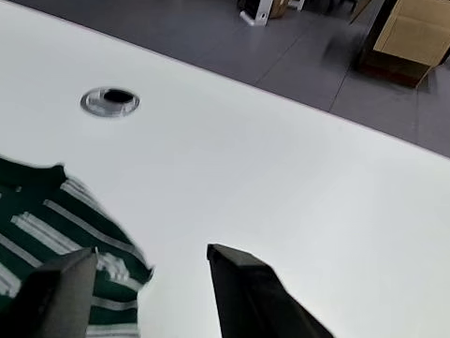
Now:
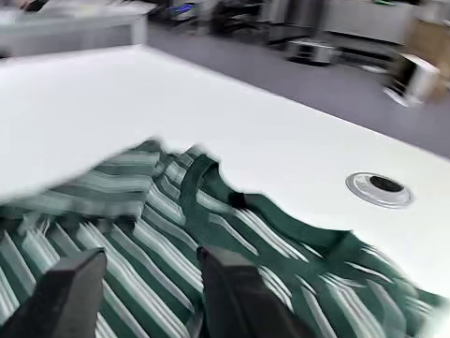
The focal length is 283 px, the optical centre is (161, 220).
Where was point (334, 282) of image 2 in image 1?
[23, 223]
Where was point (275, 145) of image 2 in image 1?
[24, 89]
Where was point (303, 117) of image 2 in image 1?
[67, 53]
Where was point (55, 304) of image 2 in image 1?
on the gripper
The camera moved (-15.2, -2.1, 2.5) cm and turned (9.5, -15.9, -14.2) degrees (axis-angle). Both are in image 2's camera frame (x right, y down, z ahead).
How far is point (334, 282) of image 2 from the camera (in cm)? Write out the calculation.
Same point in image 1: (23, 223)
Lens distortion: small
Corrected for the turn = (23, 223) rotated by (-9.5, 15.9, 14.2) degrees = (107, 246)
Shift in x = 107 - 334 = -227 px
Pixels from centre = 107 - 161 = -54 px
Depth = (focal length * move right - pixels from centre * move ahead) / shift = (283 * (-15.2) - (-54) * 2.5) / (-227) = (-4301.6 - (-135)) / (-227) = -4166.6 / (-227) = 18.4 cm
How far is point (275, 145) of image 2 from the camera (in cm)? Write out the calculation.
Same point in image 1: (24, 89)
Lens distortion: small
Corrected for the turn = (24, 89) rotated by (-9.5, 15.9, 14.2) degrees = (141, 133)
Shift in x = 141 - 275 = -134 px
Pixels from centre = 141 - 161 = -20 px
Depth = (focal length * move right - pixels from centre * move ahead) / shift = (283 * (-15.2) - (-20) * 2.5) / (-134) = (-4301.6 - (-50)) / (-134) = -4251.6 / (-134) = 31.7 cm
